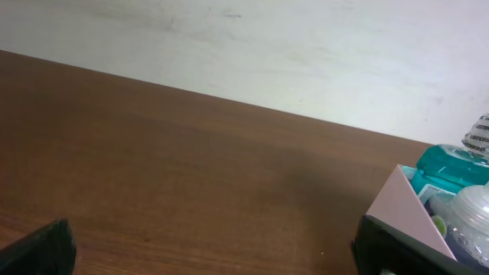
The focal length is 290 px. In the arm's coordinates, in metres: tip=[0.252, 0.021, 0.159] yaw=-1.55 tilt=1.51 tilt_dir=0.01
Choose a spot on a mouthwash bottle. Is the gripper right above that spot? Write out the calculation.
Mouthwash bottle: pixel (454, 162)
Spot straight below the gripper: below the image
Gap right in the image ≈ 0.245 m
Gap up in the image ≈ 0.164 m
Image right, in the arm's axes = (cos(yaw), sin(yaw)) = (cos(-1.55), sin(-1.55)) = (0.021, -1.000)
Image up, in the arm's axes = (-sin(yaw), cos(yaw)) = (1.000, 0.021)
Move = gap right × image right + gap up × image up = 0.245 × (0.021, -1.000) + 0.164 × (1.000, 0.021) = (0.169, -0.242) m
New position = tip + move = (0.252, 0.021) + (0.169, -0.242) = (0.421, -0.221) m
Length of the move = √(0.169² + (-0.242)²) = 0.295 m
Lined up (within 0.02 m)? 0.295 ≥ 0.02, so no
